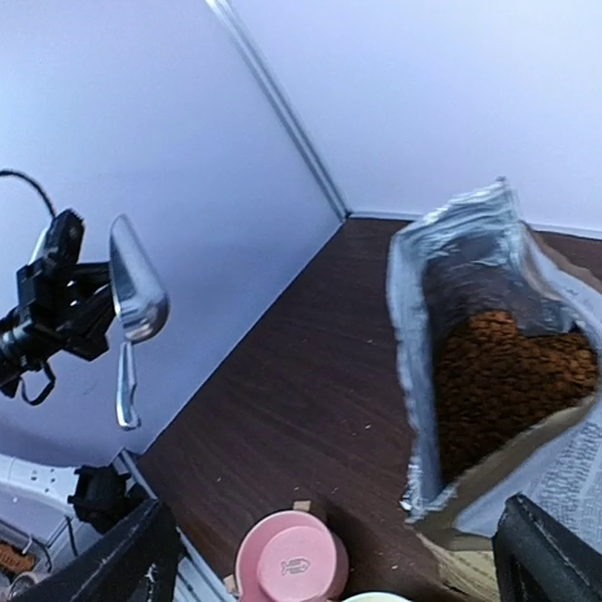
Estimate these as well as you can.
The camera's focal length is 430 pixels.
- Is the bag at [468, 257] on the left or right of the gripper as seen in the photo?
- I'd say right.
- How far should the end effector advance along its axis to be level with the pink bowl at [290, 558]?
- The pink bowl at [290, 558] is 20.8 centimetres ahead.
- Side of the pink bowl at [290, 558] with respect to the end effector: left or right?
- Pretty sure it's left.
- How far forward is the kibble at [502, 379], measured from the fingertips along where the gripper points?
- Around 17.4 centimetres to go.
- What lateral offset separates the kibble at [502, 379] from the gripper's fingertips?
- Something like 12.1 centimetres right.
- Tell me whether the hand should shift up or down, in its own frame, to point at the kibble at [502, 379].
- Move down.
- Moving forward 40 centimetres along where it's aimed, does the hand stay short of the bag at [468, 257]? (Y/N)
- N
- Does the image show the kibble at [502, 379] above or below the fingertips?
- In the image, the kibble at [502, 379] is above the fingertips.
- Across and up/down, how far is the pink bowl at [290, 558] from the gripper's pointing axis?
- It's 4.7 centimetres left and 35.7 centimetres down.
